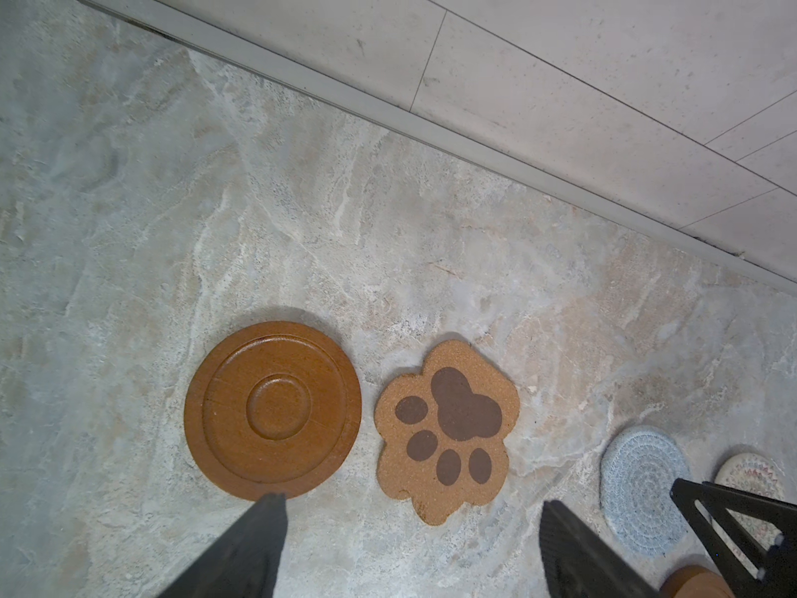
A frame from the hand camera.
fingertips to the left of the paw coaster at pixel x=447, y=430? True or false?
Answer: true
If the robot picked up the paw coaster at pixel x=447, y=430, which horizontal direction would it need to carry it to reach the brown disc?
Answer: left
